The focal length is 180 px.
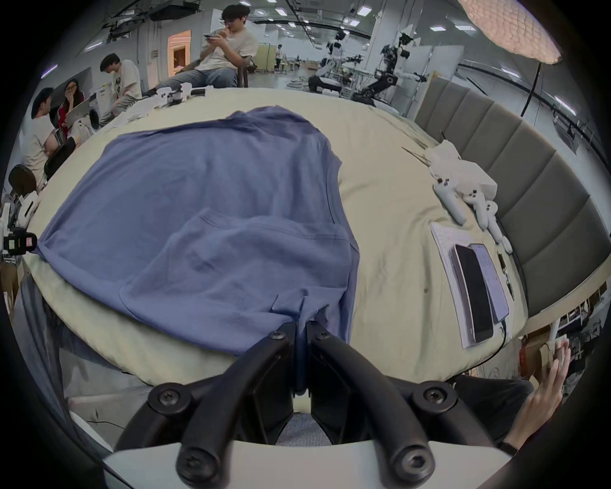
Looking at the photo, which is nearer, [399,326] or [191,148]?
[399,326]

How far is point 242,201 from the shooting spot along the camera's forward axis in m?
0.23

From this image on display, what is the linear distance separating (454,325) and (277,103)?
2.502 feet

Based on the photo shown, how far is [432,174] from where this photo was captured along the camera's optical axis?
38.9cm

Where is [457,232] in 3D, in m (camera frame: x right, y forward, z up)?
(0.301, 0.277, 0.025)

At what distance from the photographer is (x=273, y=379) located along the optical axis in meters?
0.07

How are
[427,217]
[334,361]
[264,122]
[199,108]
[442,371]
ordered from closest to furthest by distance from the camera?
[334,361] < [442,371] < [427,217] < [264,122] < [199,108]

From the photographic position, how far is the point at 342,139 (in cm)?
38.6

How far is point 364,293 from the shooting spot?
184mm

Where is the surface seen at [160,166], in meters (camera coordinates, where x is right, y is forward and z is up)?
(-0.272, 0.247, 0.146)

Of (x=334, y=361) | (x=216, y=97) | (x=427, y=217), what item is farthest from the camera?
(x=216, y=97)

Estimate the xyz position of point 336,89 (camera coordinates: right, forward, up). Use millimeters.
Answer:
(608, 2693, 3079)

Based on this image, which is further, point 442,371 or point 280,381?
point 442,371

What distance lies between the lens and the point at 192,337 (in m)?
0.12

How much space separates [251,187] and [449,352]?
0.35 m

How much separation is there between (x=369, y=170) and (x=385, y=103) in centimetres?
261.7

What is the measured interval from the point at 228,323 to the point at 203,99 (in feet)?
2.91

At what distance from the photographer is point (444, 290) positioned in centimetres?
20.0

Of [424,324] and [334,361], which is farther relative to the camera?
[424,324]

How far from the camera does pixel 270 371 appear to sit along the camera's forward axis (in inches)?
2.49

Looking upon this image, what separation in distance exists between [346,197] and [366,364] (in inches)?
9.36

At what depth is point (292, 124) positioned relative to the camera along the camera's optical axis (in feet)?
1.16

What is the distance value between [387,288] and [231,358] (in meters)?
0.18
